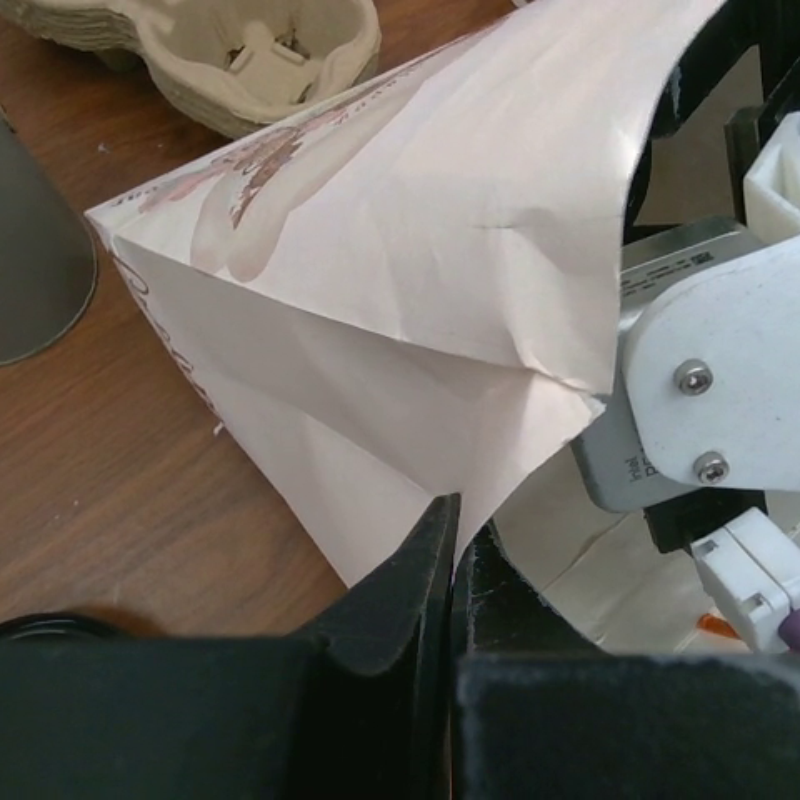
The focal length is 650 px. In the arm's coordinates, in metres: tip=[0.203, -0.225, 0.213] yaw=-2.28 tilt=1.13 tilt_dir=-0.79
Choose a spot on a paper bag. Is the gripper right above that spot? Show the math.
Paper bag: at (377, 282)
Spot straight below the gripper: (461, 512)
Error right in the image ≈ -0.022 m
Error up in the image ≈ 0.039 m
Image right, in the arm's axes = (cos(yaw), sin(yaw)) = (cos(-2.28), sin(-2.28)) = (-0.651, -0.759)
Image up, in the arm's axes = (-sin(yaw), cos(yaw)) = (0.759, -0.651)
Move = error right × image right + error up × image up = -0.022 × (-0.651, -0.759) + 0.039 × (0.759, -0.651) = (0.044, -0.009) m
New position = tip + move = (0.203, -0.225) + (0.044, -0.009) = (0.247, -0.234) m
Distance to move = √(0.044² + (-0.009)²) = 0.045 m
Lined up (within 0.02 m)? 0.045 ≥ 0.02, so no
